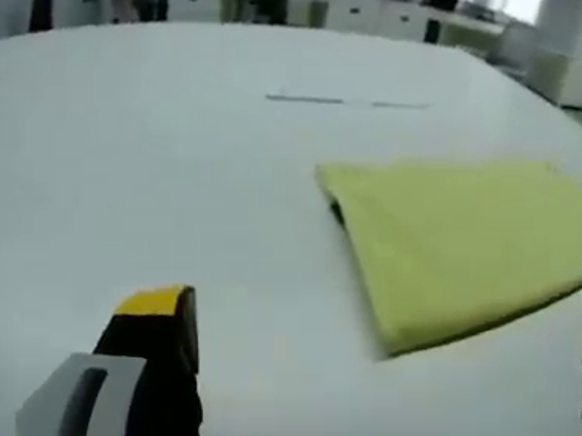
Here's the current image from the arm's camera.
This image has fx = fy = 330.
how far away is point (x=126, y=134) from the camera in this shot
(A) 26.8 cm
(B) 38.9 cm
B
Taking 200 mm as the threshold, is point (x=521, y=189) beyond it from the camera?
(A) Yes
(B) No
A
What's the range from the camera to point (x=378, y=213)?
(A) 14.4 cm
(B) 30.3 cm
B
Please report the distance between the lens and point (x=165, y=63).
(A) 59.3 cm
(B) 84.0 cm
A
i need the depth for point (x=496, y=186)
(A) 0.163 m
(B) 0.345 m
B
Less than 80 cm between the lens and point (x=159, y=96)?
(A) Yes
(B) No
A
